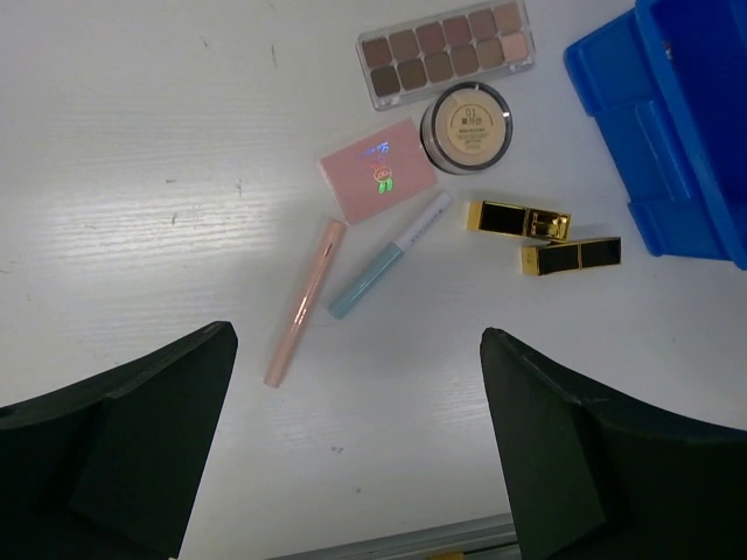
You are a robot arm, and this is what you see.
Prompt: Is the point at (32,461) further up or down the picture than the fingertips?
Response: Down.

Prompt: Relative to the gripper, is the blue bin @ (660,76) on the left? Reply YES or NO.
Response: NO.

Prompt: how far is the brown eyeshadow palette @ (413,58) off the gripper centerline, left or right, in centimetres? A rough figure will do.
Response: Right: 3 centimetres.

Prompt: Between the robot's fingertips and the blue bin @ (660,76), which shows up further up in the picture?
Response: The blue bin @ (660,76).

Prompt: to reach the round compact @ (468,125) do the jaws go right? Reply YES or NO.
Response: YES.

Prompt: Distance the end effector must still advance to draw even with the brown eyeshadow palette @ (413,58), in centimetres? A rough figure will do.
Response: 25 centimetres.

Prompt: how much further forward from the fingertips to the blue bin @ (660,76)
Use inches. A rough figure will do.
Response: 8 inches.

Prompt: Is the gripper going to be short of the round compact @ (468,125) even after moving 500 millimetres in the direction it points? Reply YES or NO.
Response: NO.

